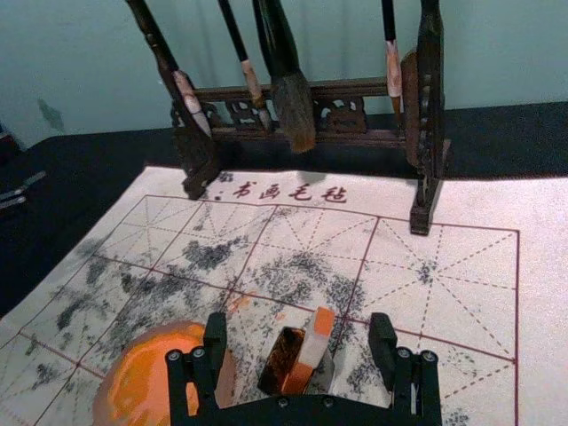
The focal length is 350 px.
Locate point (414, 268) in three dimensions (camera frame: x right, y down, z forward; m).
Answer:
(0.097, 0.040, 0.253)

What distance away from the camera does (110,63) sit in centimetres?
53.1

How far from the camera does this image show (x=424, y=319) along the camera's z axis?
0.225 metres

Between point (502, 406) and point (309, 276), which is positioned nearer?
point (502, 406)

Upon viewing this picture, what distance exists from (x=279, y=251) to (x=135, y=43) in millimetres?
384

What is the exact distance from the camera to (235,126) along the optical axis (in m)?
0.360

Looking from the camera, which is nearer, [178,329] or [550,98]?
[178,329]

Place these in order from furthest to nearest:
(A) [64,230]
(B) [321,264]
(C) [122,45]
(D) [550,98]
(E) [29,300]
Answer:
(C) [122,45], (A) [64,230], (E) [29,300], (D) [550,98], (B) [321,264]

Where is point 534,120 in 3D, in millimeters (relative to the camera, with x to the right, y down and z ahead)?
(235, -86, 321)

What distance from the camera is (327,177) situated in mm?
355

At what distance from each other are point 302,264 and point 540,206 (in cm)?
18.3

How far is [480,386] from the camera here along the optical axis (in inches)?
7.45

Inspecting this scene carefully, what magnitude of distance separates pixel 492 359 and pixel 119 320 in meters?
0.287

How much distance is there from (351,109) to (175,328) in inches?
8.63

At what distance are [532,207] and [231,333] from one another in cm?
24.3

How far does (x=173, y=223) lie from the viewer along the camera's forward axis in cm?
38.7

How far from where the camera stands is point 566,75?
314 mm

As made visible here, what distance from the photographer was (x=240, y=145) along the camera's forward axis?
0.449m

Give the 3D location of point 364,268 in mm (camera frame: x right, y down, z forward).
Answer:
(63, 42, 265)

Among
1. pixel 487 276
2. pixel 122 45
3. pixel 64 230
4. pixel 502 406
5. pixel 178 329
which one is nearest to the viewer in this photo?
pixel 502 406

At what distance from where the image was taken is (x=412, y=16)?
0.329m

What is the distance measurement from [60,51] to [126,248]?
15.49 inches

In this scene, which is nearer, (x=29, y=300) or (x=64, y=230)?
(x=29, y=300)
